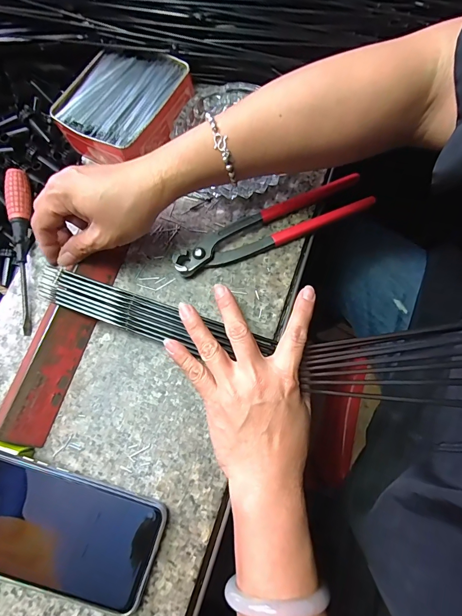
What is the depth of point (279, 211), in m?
0.322
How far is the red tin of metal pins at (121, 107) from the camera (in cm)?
35.5
